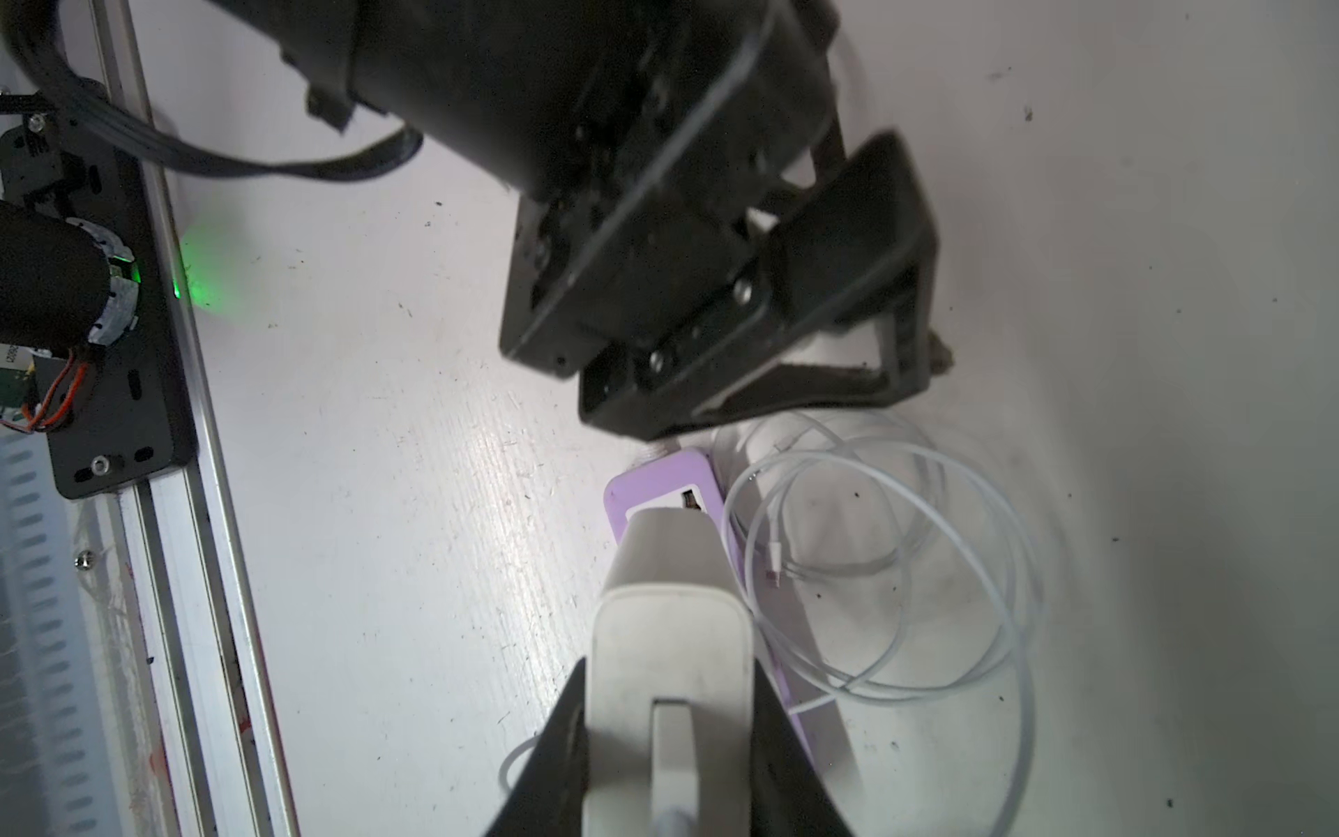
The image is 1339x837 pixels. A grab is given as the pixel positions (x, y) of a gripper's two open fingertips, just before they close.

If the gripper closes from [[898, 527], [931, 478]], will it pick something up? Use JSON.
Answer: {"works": true}

